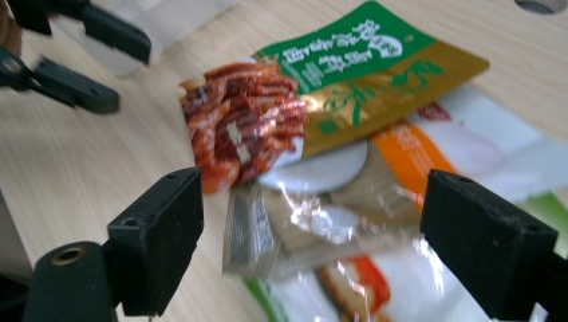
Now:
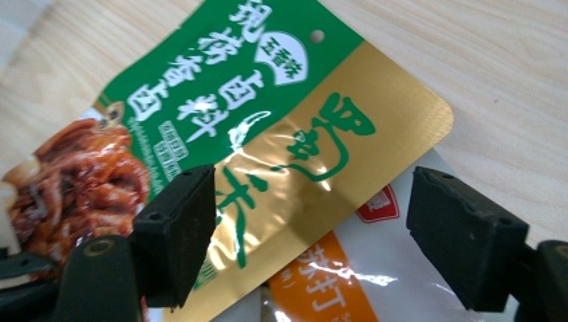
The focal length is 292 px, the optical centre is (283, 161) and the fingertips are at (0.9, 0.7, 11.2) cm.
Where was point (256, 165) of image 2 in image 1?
[369, 85]
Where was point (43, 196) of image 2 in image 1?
[208, 93]
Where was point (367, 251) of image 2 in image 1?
[433, 131]
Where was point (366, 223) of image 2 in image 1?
[427, 120]
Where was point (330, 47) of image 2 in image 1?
[416, 42]
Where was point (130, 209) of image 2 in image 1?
[284, 95]
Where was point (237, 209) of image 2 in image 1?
[356, 101]
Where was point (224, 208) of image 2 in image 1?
[348, 100]
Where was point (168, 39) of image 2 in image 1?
[308, 35]
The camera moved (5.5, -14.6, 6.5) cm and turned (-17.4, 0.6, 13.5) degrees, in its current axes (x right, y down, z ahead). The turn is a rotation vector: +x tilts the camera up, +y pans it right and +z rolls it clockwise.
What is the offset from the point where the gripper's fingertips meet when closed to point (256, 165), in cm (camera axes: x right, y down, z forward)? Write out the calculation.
Match in image 1: (369, 85)
Lens distortion: small
Corrected for the turn = (369, 85) rotated by (17.4, -0.6, -13.5) degrees = (344, -42)
Disparity in y = -42 − 165 = -207 px
Pixels from centre = -42 − 161 = -203 px
Depth = (focal length × move down − pixels from centre × move ahead) ÷ disparity = (292 × (-14.6) − (-203) × 6.5) ÷ (-207) = (-4263.2 − (-1319.5)) ÷ (-207) = -2943.7 ÷ (-207) = 14.2 cm
Right of the camera = (x − centre x) × depth ÷ focal length = (256 − 283) × 14.2 ÷ 292 = -1.3 cm
Down from the camera = (y − centre y) × depth ÷ focal length = (165 − 161) × 14.2 ÷ 292 = 0.2 cm
From the fingertips = (right, down, depth) − fingertips = (-1.3, 0.2, 14.2) − (0.9, 0.7, 11.2) = (-2.2, -0.5, 3.0) cm
If I closed now, would that point be between the fingertips? no
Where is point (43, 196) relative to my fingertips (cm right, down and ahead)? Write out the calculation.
Match in image 1: (208, 93)
Lens distortion: small
Corrected for the turn = (208, 93) rotated by (17.4, -0.6, -13.5) degrees = (169, 13)
Disparity in y = 13 − 196 = -183 px
Pixels from centre = 13 − 161 = -148 px
Depth = (focal length × move down − pixels from centre × move ahead) ÷ disparity = (292 × (-14.6) − (-148) × 6.5) ÷ (-183) = (-4263.2 − (-962)) ÷ (-183) = -3301.2 ÷ (-183) = 18.0 cm
Right of the camera ≈ -15.0 cm
Down from the camera ≈ 2.2 cm
From the fingertips = (right, down, depth) − fingertips = (-15.0, 2.2, 18.0) − (0.9, 0.7, 11.2) = (-15.9, 1.5, 6.8) cm
If I closed now, would that point be between the fingertips? no
